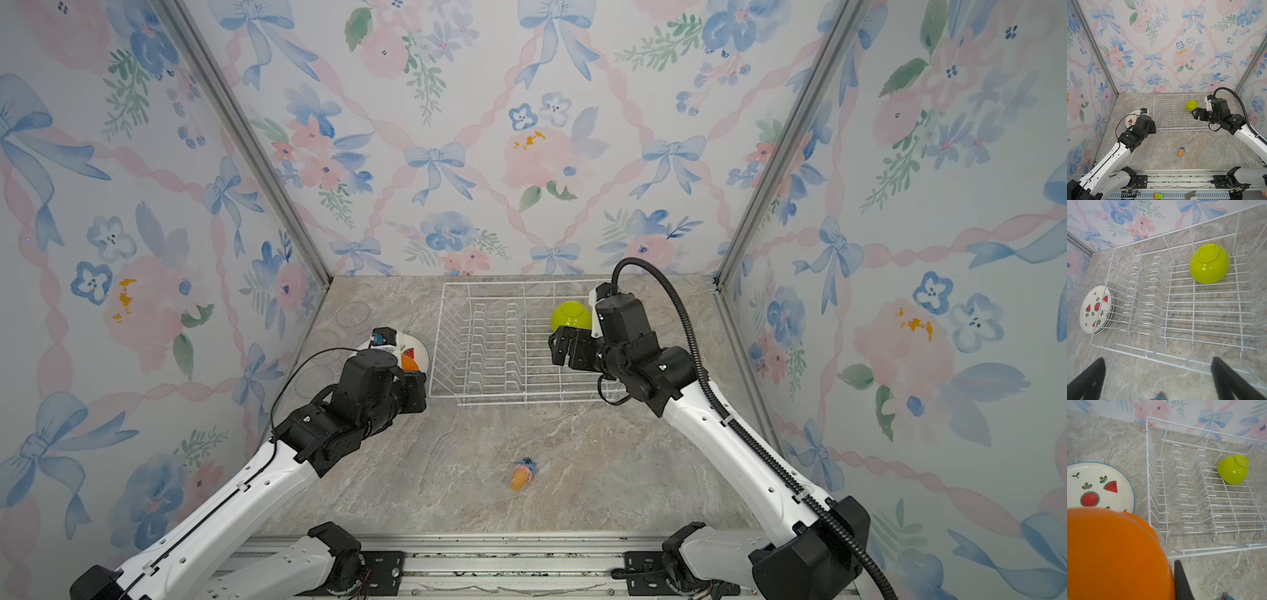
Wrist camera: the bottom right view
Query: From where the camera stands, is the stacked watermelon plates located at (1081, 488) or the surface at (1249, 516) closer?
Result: The stacked watermelon plates located at (1081, 488), it seems.
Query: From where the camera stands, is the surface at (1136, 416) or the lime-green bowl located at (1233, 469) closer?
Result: The lime-green bowl located at (1233, 469), it seems.
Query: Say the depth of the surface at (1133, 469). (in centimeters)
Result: Roughly 36.7 cm from the viewpoint.
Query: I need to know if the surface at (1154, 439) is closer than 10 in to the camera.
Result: no
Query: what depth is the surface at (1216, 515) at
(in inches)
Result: 14.3 in, roughly.
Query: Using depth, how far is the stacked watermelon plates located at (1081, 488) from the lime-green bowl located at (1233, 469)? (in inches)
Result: Roughly 17.8 in.
